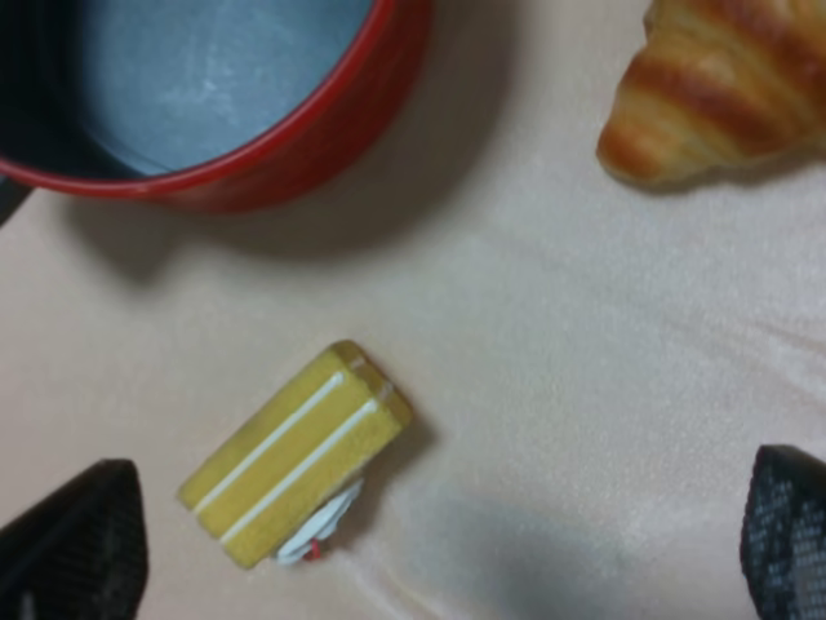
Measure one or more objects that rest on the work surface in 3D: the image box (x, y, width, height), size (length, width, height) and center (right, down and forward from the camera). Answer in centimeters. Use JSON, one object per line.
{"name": "yellow toy cake slice", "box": [179, 342, 233, 226], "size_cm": [6.3, 3.6, 2.8], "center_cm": [-3.1, 4.3, 23.4]}

